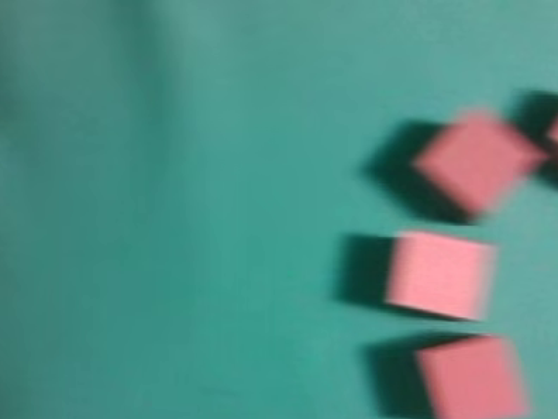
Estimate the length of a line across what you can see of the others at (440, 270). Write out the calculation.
Actual span ≈ 2.9 cm
Endpoints: (432, 313), (448, 235)
Span in pixels = √((448 - 432)² + (313 - 235)²) = 80 px
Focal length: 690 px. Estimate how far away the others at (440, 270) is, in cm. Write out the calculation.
Depth = focal length · actual span / span in pixels = 690 · 2.9 / 80 = 25.0 cm
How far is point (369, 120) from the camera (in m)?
0.292
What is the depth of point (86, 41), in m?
0.316
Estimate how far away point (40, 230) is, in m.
0.312
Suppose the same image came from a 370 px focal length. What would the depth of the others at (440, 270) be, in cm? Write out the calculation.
Depth = focal length · actual span / span in pixels = 370 · 2.9 / 80 = 13.4 cm
